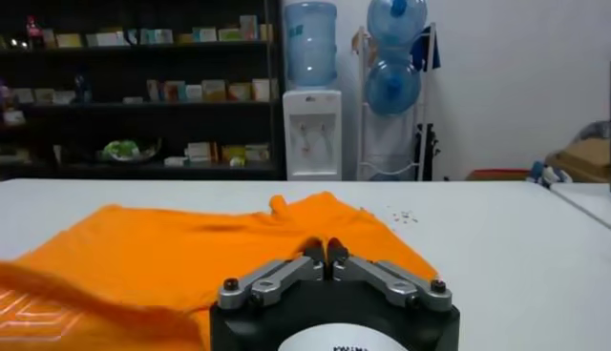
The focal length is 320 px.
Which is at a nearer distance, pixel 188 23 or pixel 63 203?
pixel 63 203

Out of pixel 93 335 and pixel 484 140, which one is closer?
pixel 93 335

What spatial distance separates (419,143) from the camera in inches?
71.08

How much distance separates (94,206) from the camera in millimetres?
591

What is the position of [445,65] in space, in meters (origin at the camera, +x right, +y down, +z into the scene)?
(0.763, -0.637, 1.762)

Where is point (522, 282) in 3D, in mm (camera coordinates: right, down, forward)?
(240, 117, 353)

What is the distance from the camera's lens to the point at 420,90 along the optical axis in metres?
1.466

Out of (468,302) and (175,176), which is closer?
(468,302)

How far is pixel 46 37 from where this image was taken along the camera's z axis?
177.5 cm

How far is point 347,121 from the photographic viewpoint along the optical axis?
1905 mm

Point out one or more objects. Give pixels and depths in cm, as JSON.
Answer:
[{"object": "shirt", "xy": [192, 251], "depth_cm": 43.5}]

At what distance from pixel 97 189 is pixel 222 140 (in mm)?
1379

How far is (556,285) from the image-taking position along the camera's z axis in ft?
1.134

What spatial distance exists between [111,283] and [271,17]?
169.9cm

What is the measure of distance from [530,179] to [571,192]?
1343 millimetres

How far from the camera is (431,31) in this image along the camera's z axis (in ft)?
4.649

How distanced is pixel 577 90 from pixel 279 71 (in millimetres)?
1664

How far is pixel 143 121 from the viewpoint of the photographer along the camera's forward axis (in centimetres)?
203.8
